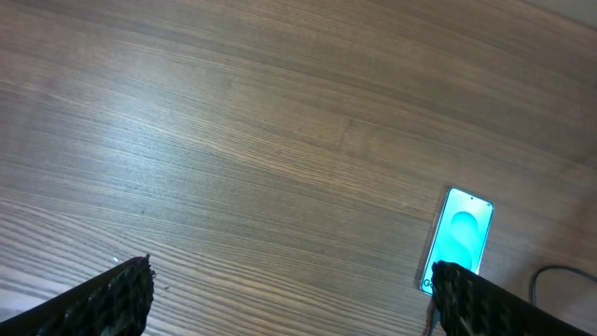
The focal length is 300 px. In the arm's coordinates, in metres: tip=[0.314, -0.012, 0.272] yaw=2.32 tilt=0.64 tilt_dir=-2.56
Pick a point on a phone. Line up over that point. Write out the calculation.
Phone: pixel (467, 211)
Spot straight below the gripper: (268, 234)
Error right in the image ≈ 0.271 m
Error up in the image ≈ 0.032 m
Image right, in the arm's axes = (cos(yaw), sin(yaw)) = (cos(2.32), sin(2.32)) = (-0.681, 0.732)
Image up, in the arm's axes = (-sin(yaw), cos(yaw)) = (-0.732, -0.681)
Move = error right × image right + error up × image up = 0.271 × (-0.681, 0.732) + 0.032 × (-0.732, -0.681) = (-0.208, 0.177) m
New position = tip + move = (0.314, -0.012) + (-0.208, 0.177) = (0.106, 0.165) m
Distance to move = √((-0.208)² + 0.177²) = 0.273 m
Lined up before the move (within 0.02 m)? 0.273 ≥ 0.02, so no
